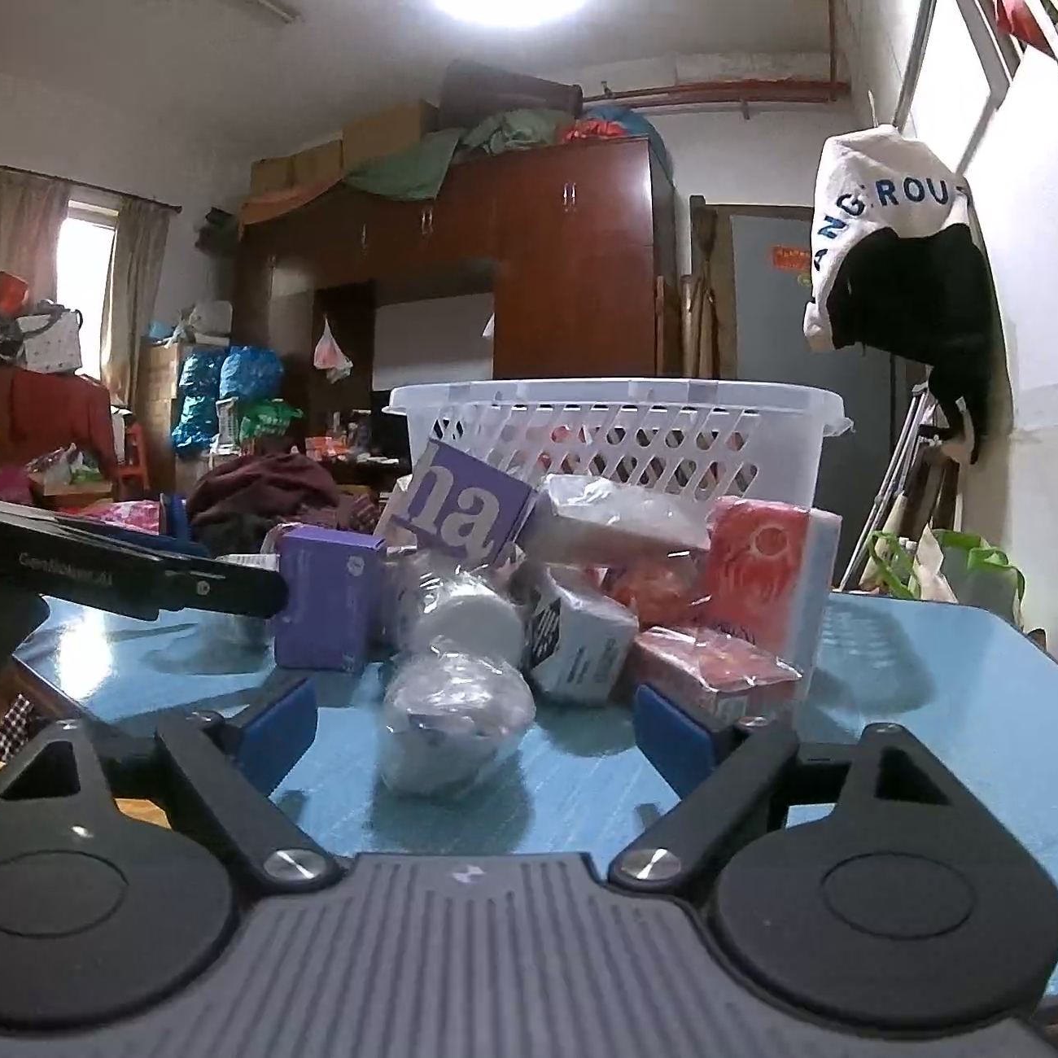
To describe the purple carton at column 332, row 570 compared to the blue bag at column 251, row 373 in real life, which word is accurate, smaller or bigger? Smaller.
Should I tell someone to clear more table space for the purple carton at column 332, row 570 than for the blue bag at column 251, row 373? No.
